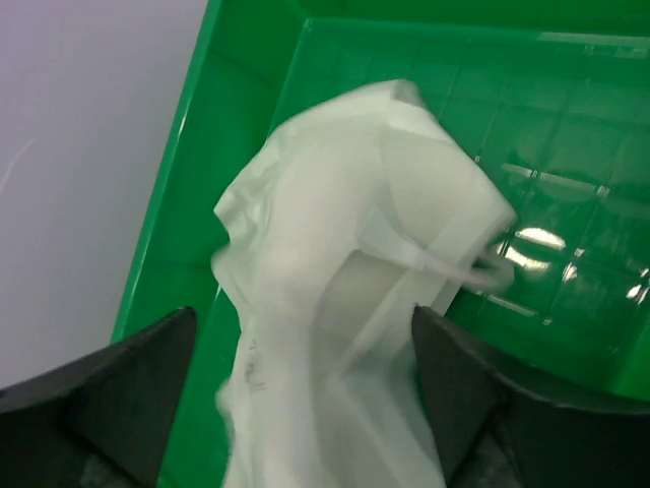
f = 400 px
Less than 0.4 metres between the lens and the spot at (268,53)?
yes
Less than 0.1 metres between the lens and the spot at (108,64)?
no
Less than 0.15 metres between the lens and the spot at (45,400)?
yes
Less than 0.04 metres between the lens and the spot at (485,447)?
no
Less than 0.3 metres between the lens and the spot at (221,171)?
yes
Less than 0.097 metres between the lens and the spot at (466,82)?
no
